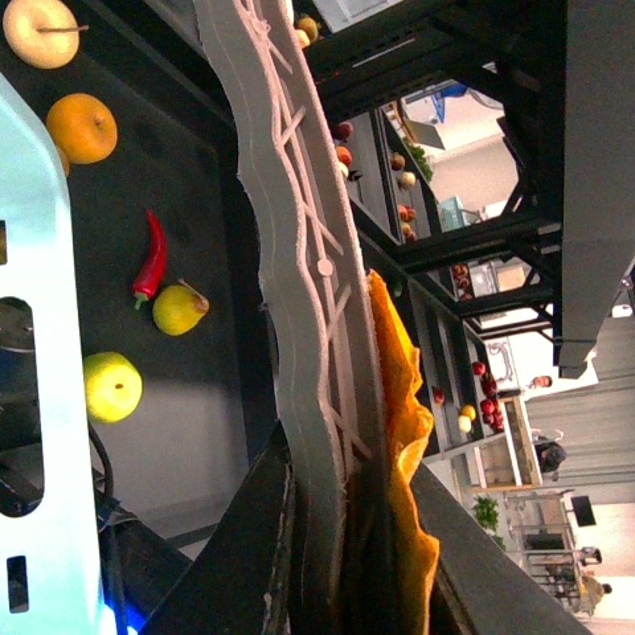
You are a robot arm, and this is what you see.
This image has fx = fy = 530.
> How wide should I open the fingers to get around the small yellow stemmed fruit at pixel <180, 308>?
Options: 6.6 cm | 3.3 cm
6.6 cm
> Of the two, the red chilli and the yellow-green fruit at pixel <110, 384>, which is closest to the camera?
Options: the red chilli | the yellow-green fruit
the yellow-green fruit
